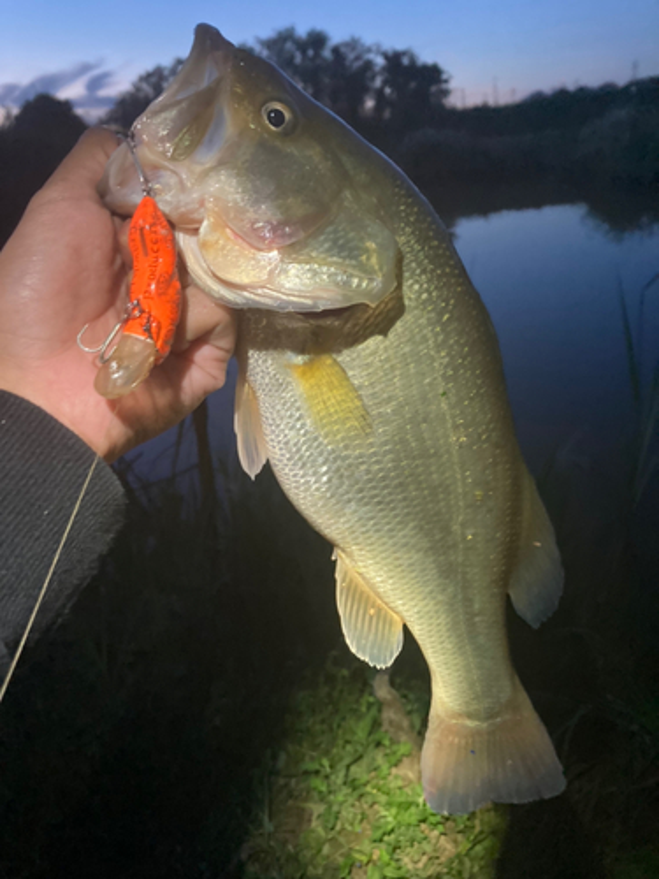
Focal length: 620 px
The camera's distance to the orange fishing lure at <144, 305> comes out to 24 cm.
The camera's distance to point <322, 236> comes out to 26 cm.
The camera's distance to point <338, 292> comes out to 26 cm.
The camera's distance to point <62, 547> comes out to 31 cm.
